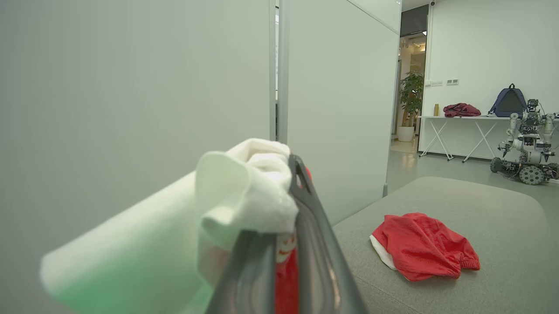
**Question:** Suppose the lens faces south horizontally: is the cloth near (431,252) more to the west or east of the image centre?
**Answer:** West

**Question:** Would the clothing mostly fit inside a crop of the image's left half?
**Answer:** No

